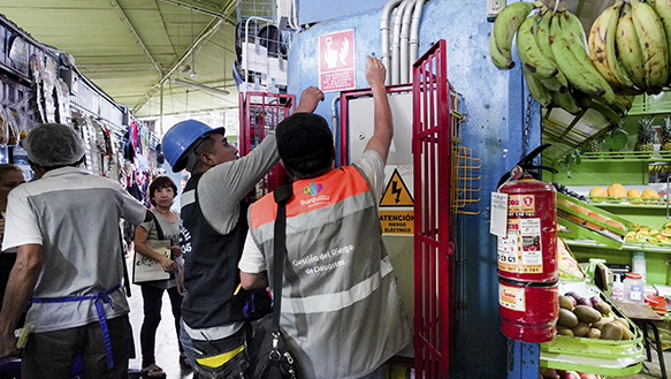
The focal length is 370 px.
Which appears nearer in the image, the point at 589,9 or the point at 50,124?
the point at 589,9

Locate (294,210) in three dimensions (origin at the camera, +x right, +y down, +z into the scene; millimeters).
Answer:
(-153, 78, 1381)

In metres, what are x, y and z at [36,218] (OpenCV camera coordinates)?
(-1.49, 0.15, 1.91)

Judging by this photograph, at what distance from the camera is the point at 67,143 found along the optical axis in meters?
2.09

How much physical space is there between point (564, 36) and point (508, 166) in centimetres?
72

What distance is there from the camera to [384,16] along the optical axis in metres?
2.08

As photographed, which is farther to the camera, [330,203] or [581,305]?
[581,305]

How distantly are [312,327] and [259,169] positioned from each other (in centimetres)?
71

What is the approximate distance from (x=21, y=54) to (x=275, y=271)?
12.9 feet

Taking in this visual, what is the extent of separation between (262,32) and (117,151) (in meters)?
4.48

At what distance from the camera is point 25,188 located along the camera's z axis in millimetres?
1925

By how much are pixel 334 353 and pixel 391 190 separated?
0.92 meters

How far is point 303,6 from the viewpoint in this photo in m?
2.50

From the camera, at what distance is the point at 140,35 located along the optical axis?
8998 millimetres

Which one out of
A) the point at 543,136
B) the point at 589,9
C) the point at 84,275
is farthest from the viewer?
the point at 543,136

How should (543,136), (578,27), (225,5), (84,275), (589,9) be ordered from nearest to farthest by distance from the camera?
(578,27)
(589,9)
(84,275)
(543,136)
(225,5)

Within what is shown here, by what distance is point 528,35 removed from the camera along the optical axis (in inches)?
48.4

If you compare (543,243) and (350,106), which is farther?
(350,106)

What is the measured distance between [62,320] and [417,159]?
1987 mm

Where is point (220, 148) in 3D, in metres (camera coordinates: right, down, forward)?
(-0.60, -0.22, 1.96)

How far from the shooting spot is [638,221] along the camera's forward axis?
4.65 meters

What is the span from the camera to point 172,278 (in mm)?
3313

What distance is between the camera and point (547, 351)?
149 centimetres
